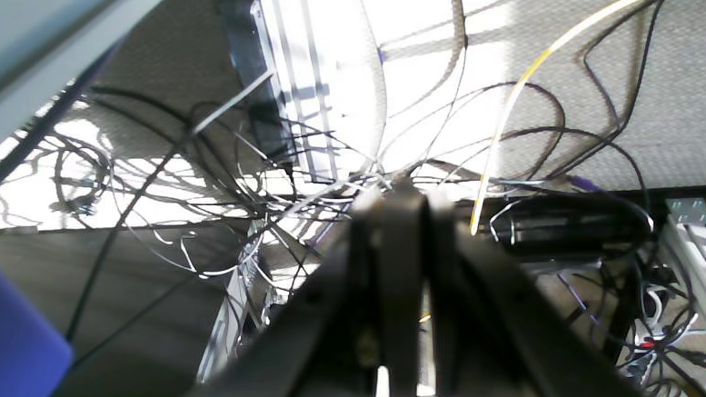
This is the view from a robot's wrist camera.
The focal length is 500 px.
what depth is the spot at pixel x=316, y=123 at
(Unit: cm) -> about 68.3 cm
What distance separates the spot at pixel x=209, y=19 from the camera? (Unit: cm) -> about 66.2 cm
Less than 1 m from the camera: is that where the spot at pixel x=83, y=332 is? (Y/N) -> Y
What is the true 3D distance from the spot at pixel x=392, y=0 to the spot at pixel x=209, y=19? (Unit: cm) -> about 22.6 cm
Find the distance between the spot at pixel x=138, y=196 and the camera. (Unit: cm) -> about 85.1 cm
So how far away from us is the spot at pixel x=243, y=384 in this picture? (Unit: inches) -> about 2.6 in
